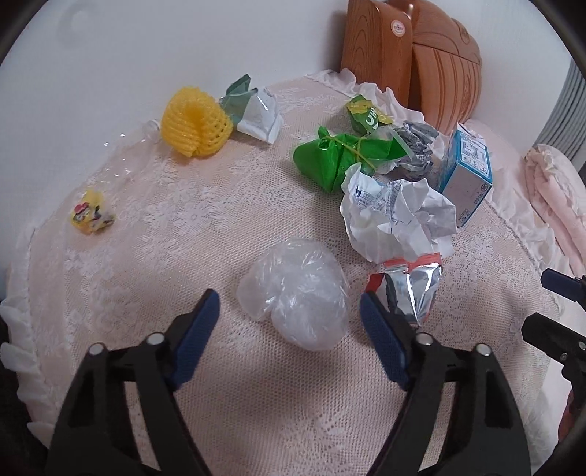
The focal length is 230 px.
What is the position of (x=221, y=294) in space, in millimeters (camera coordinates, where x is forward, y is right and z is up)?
(150, -47, -39)

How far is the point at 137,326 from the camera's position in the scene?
0.134 m

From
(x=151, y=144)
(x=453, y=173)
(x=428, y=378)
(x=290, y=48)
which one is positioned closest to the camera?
(x=428, y=378)

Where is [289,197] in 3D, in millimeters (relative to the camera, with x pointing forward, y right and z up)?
(195, 1, 36)

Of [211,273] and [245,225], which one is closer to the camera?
[211,273]

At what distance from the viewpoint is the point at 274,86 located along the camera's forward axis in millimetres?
323

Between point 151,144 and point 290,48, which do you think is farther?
point 290,48

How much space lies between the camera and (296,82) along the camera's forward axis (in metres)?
0.334

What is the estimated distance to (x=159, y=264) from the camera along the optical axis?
0.525 feet

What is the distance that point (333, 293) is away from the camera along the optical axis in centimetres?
11.8

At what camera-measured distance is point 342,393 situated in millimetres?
115

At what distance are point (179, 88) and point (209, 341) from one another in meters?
0.313

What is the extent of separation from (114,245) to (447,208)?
0.937ft

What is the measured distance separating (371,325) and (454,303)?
10.5 centimetres

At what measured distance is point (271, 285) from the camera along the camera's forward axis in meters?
0.122

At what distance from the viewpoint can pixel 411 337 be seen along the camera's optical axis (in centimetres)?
7.2

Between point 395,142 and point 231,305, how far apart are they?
17.7 centimetres
